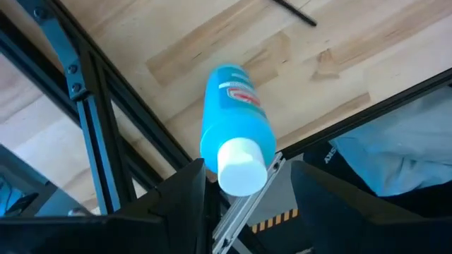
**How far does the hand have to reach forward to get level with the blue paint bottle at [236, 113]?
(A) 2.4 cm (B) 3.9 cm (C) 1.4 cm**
(B) 3.9 cm

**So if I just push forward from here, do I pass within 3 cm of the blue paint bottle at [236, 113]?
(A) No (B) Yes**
(B) Yes

